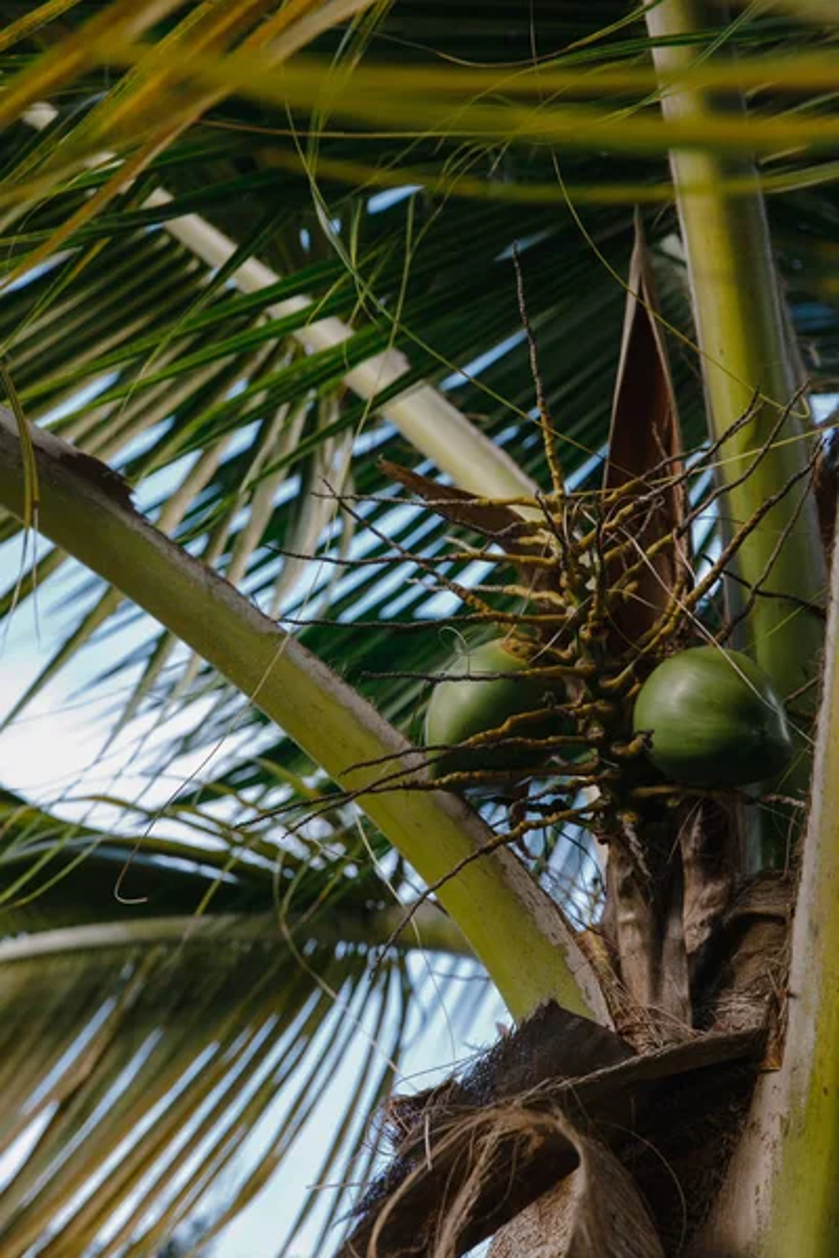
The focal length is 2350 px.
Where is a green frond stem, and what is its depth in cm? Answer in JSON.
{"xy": [370, 376], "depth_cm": 425.4}
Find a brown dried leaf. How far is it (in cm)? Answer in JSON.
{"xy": [642, 453], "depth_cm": 322.1}
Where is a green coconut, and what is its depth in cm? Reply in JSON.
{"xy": [714, 720], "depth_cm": 280.6}
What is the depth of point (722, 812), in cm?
298.7
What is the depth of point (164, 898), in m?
4.211
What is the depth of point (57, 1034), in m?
3.911
